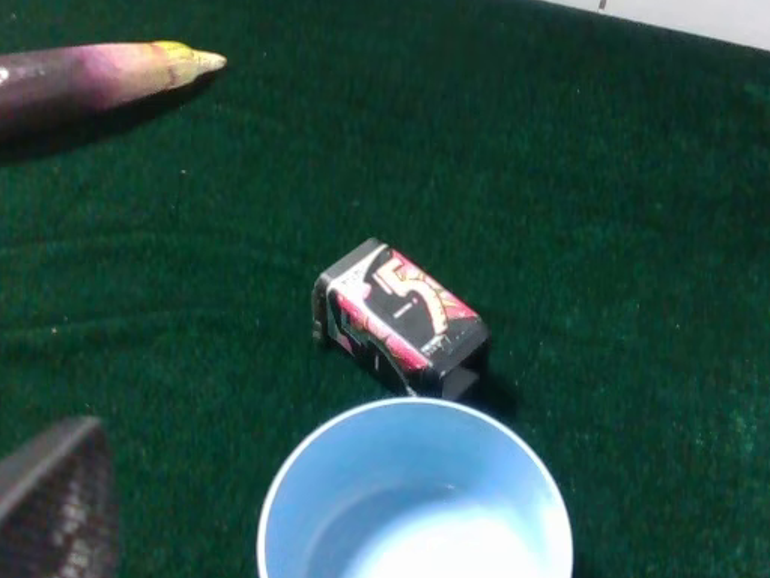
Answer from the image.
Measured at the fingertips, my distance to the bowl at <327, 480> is 25.0 centimetres.
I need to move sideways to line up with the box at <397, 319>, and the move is 1.8 centimetres left.
